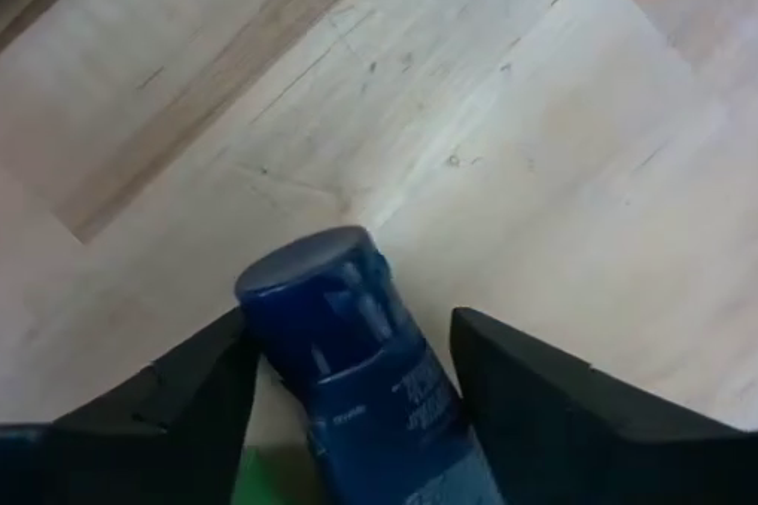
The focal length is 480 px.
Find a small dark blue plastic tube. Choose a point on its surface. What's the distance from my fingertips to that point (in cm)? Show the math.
Where the fingertips would meet: at (355, 325), depth ≈ 11.0 cm
Small dark blue plastic tube: at (355, 358), depth ≈ 8.5 cm
Ahead = object depth − fingertip depth = 8.5 − 11.0 = -2.5 cm
Right of the fingertips ≈ -0.2 cm
Down from the fingertips ≈ 0.1 cm
Total distance = √(ahead² + right² + down²) = √((-2.5)² + (-0.2)² + 0.1²) = 2.5 cm
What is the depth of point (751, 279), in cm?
11.8
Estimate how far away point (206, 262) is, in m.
0.105
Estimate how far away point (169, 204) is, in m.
0.104
